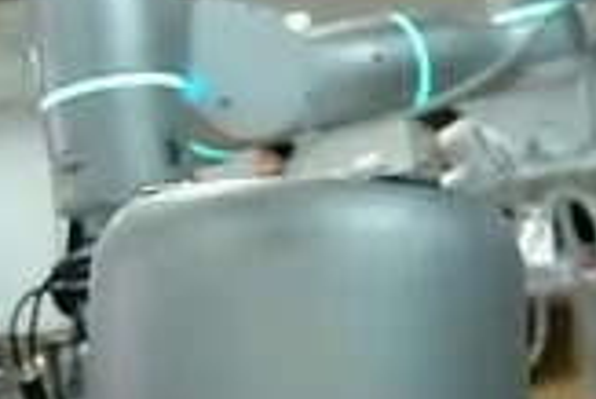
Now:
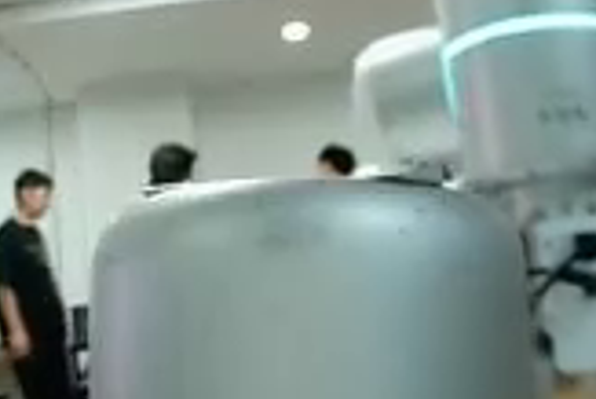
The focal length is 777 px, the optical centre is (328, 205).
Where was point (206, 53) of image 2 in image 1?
hidden
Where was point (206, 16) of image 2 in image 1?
hidden
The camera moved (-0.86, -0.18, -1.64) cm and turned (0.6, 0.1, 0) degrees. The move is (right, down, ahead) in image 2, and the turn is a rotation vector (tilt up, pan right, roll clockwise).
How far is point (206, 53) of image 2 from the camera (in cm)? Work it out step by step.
Match in image 1: hidden, so can't triangulate
Depth by eye: about 484.1 cm
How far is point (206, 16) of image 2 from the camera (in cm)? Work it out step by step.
Match in image 1: hidden, so can't triangulate
Depth by eye: about 431.4 cm
